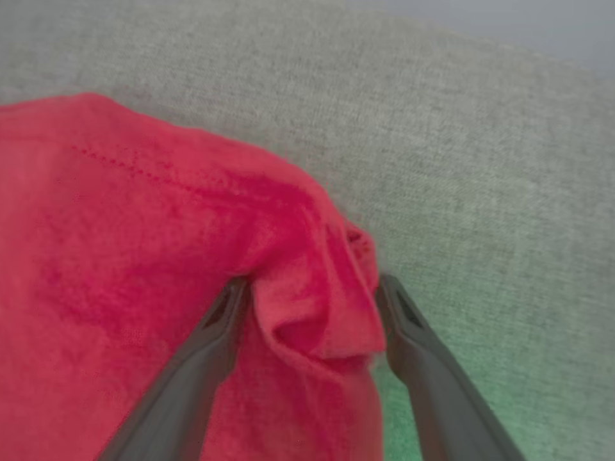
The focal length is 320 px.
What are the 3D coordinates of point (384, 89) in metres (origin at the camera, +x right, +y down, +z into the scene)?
(0.027, -0.049, 0.111)

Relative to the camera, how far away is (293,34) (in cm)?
11.4

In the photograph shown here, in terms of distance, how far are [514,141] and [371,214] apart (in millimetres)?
55

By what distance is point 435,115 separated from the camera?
0.108 meters

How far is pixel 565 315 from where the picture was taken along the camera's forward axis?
3.85 inches

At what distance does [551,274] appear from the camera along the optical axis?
0.326ft

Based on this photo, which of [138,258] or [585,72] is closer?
[138,258]

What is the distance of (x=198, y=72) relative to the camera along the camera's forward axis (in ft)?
0.368

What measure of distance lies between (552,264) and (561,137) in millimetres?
44

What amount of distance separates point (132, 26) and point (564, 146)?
0.159 m

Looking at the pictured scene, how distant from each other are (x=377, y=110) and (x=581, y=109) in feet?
0.239

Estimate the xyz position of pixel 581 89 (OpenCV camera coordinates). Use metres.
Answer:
(0.099, -0.051, 0.112)

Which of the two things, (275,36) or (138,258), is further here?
(275,36)

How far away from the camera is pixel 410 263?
102 mm

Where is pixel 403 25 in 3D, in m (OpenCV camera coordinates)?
(0.035, -0.076, 0.116)

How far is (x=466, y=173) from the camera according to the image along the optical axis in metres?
0.104

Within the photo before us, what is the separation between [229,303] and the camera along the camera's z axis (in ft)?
0.290

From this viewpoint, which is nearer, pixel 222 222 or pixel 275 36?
pixel 222 222

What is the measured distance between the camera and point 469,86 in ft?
0.361

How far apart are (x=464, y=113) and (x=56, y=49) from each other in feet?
0.489
